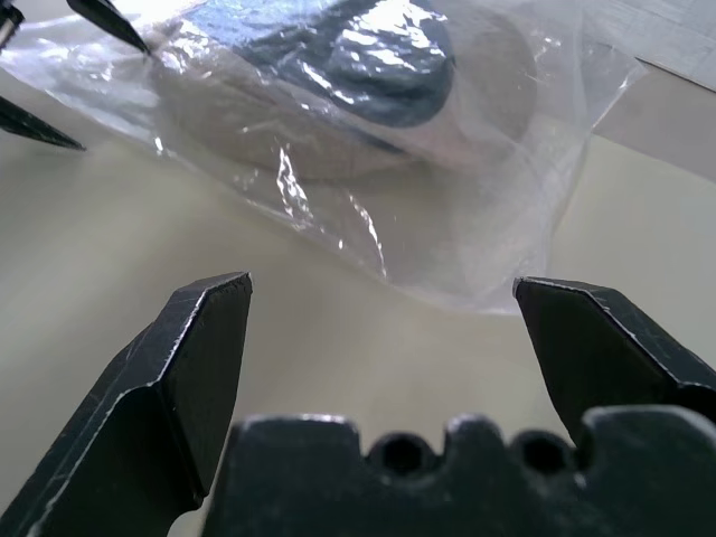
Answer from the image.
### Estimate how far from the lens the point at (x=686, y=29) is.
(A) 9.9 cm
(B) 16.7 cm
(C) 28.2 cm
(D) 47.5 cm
(C)

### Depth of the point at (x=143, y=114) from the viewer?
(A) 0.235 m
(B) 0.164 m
(A)

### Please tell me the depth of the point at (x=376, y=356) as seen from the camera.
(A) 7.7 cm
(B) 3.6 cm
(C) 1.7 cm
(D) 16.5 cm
(D)

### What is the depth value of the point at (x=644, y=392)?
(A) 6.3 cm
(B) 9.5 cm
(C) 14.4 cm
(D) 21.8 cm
(A)

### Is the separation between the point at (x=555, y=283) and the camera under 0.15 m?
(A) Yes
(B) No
(A)

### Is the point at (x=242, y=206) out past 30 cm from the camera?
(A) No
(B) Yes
(A)

